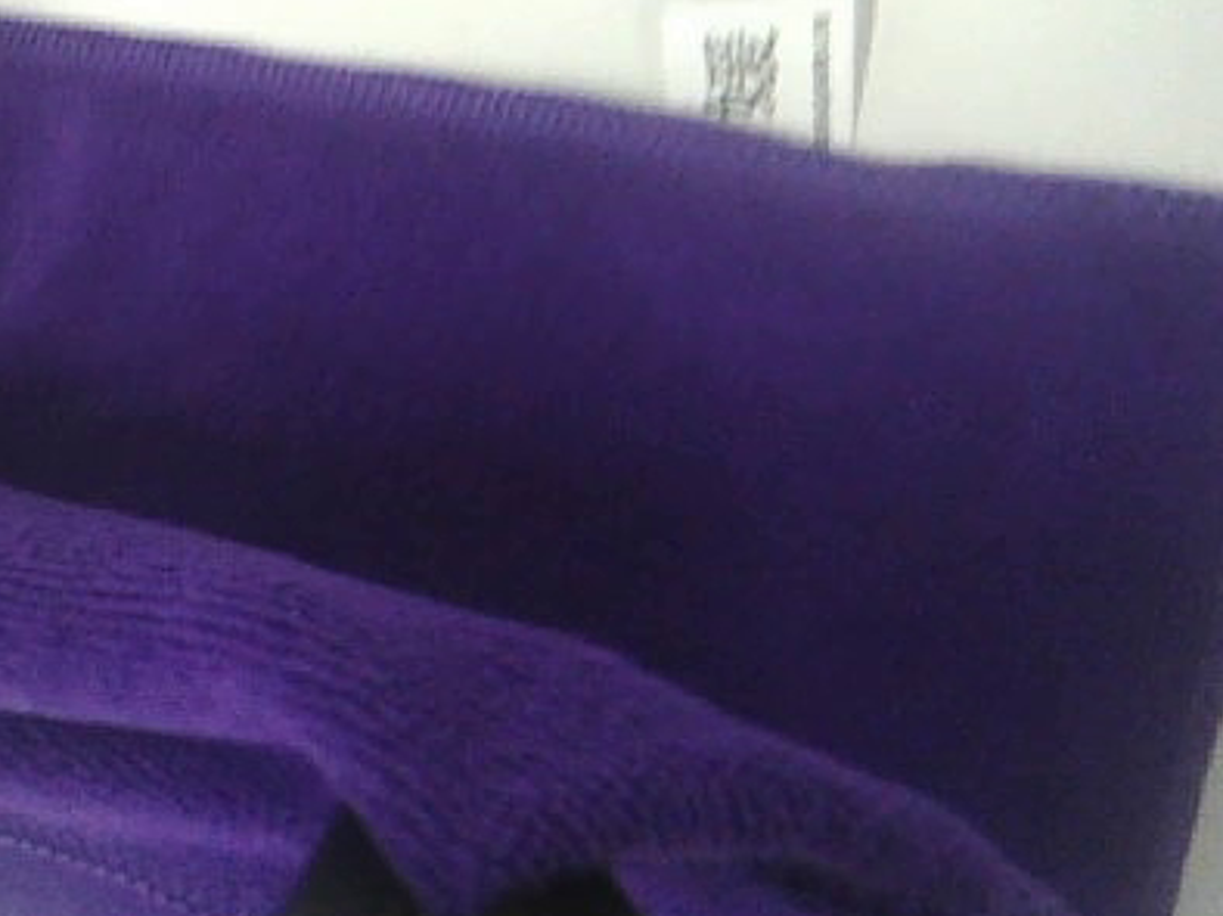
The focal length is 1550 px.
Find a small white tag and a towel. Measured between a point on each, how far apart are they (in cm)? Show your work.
Small white tag: pixel (771, 63), depth ≈ 20.4 cm
Towel: pixel (529, 330), depth ≈ 21.9 cm
Difference across the image ≈ 4.6 cm
Depth difference = 21.9 − 20.4 = 1.5 cm
Total distance = √(difference across the image² + depth difference²) = √(4.6² + 1.5²) = 4.8 cm
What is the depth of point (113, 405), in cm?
24.9
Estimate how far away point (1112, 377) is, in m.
0.186
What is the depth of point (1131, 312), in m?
0.184
